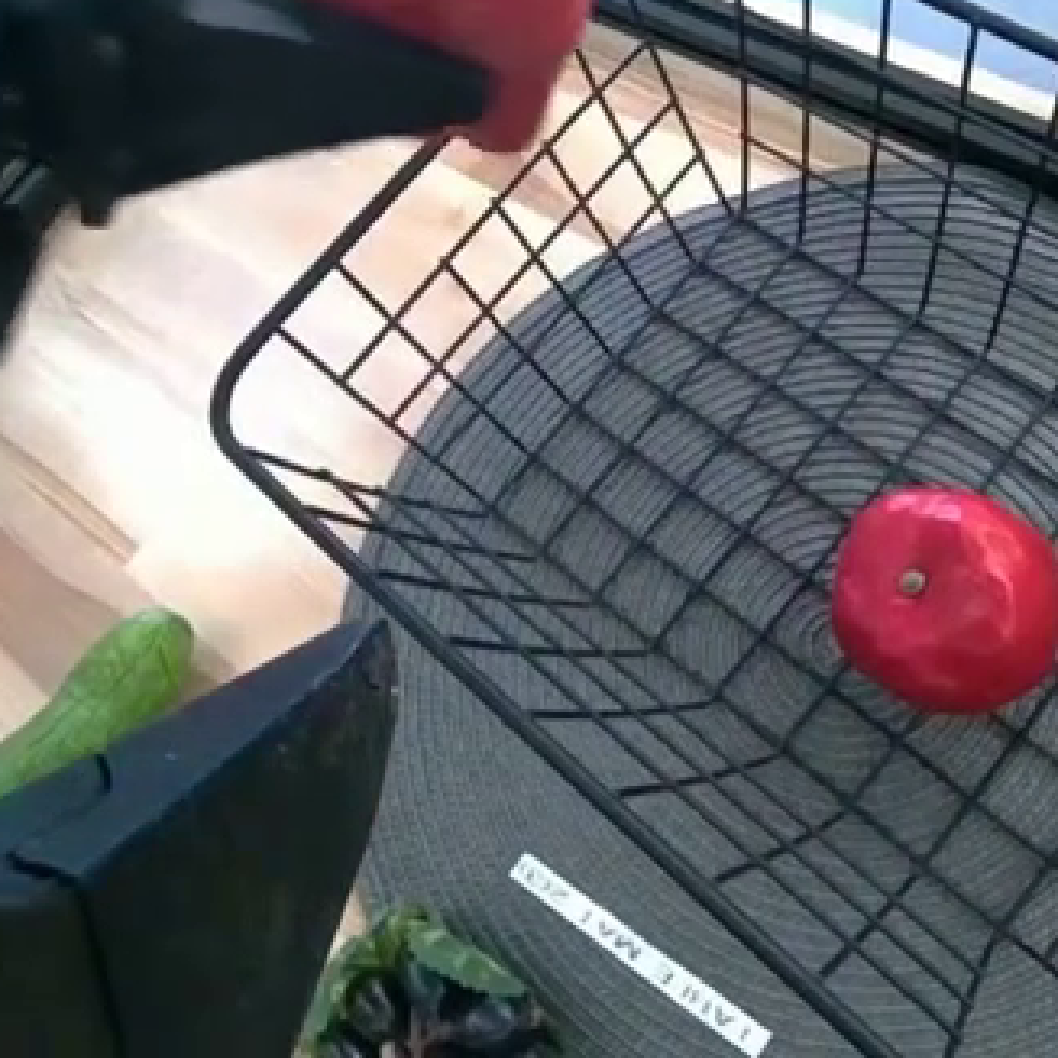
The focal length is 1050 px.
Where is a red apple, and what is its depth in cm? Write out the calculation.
Location: (943, 596)
Opposite edges: (946, 486), (946, 713)
Span in pixels = 713 − 486 = 227 px
True span ≈ 6.5 cm
Depth = focal length × true span ÷ span in pixels = 1050 × 6.5 ÷ 227 = 30.1 cm
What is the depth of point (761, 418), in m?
0.40
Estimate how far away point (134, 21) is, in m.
0.17
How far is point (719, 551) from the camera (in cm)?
38.0
